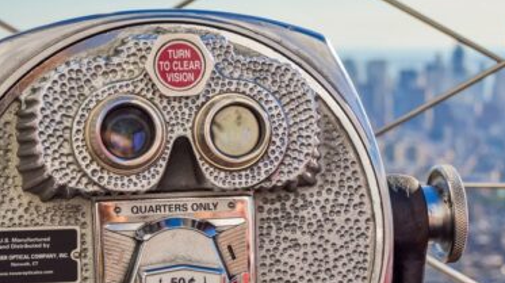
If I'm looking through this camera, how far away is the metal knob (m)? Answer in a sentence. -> From the viewpoint of this photo, the metal knob is 1.28 m away.
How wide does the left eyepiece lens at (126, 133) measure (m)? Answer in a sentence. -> The left eyepiece lens at (126, 133) has a width of 0.05 m.
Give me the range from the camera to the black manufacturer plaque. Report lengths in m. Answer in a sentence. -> In camera coordinates, the black manufacturer plaque has a depth of 1.20 m.
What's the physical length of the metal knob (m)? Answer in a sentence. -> From one end to the other, the metal knob is roughly 0.06 m.
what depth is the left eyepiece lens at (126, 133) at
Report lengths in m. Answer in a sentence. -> The left eyepiece lens at (126, 133) lies at roughly 1.20 m from the camera.
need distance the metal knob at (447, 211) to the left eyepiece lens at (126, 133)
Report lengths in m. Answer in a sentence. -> Measured in 3D, the distance from the metal knob at (447, 211) to the left eyepiece lens at (126, 133) is 0.22 m.
